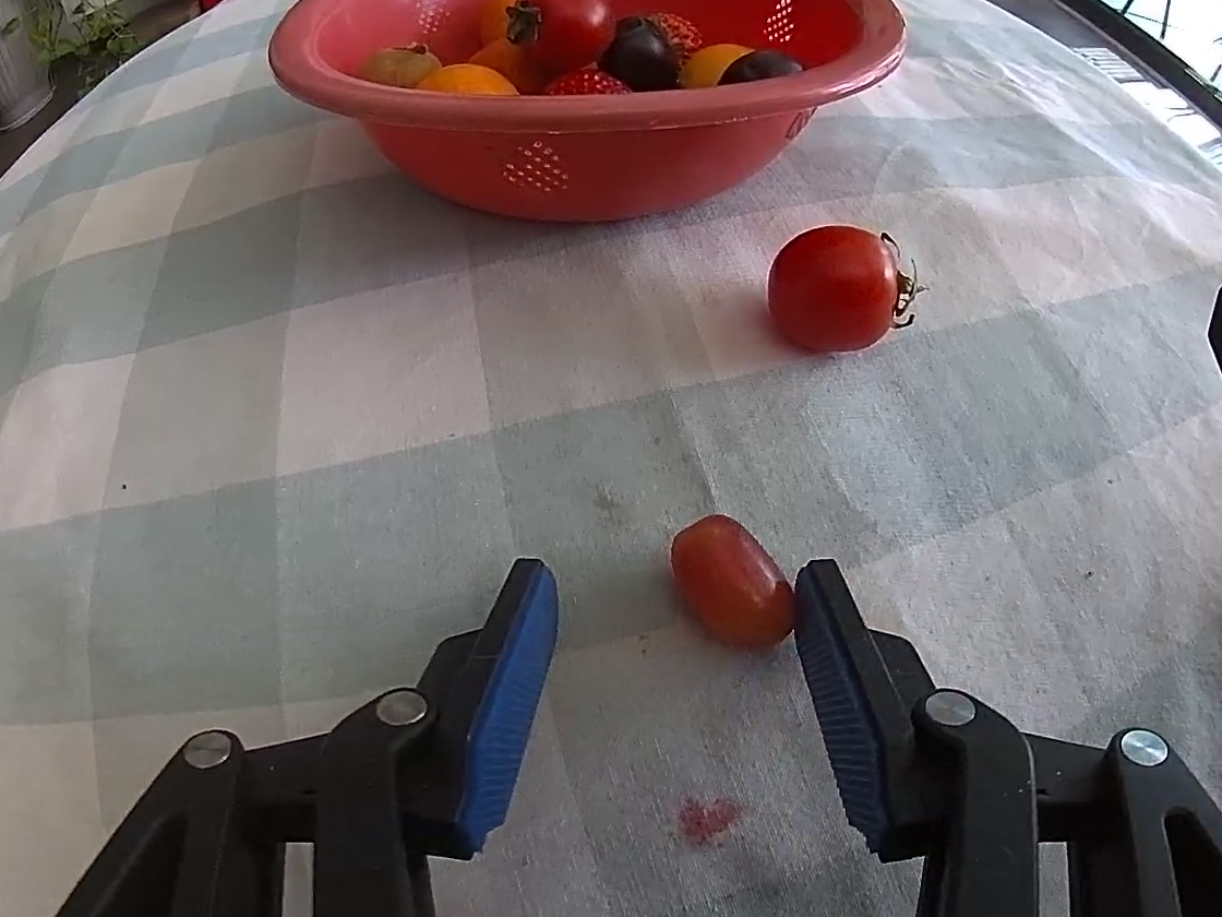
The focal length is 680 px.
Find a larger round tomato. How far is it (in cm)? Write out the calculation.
Pixel: (834, 288)
Edge pixels: (843, 225), (843, 353)
Size in the image = 353 - 225 = 128 px
Physical size ≈ 3.3 cm
Distance from the camera = focal length * physical size / size in the image = 680 * 3.3 / 128 = 17.5 cm
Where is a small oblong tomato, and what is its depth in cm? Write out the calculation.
Pixel: (730, 583)
Edge pixels: (684, 528), (777, 645)
Size in the image = sqrt((777 - 684)^2 + (645 - 528)^2) = 149 px
Physical size ≈ 2.9 cm
Distance from the camera = focal length * physical size / size in the image = 680 * 2.9 / 149 = 13.2 cm
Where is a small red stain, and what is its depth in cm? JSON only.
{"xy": [708, 818], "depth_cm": 10.9}
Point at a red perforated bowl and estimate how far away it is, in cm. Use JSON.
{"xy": [586, 168], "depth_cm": 16.1}
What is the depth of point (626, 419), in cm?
15.9
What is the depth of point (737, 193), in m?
0.212
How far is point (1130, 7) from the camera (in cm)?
180.7
